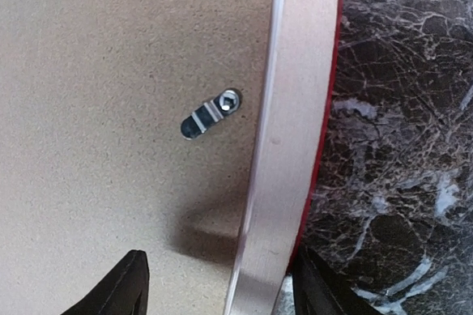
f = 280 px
**Question:** The gripper should point straight at the dark marble @ (x=397, y=222). How far must it move in each in-plane direction?
**Answer:** Right 0.06 m / up 0.02 m.

**Question:** Figure out the distance from the fingertips to the small metal clip @ (x=220, y=107).
**Answer:** 0.06 m.

**Question:** What's the camera's distance to the dark marble @ (x=397, y=222)?
**Answer:** 0.08 m.

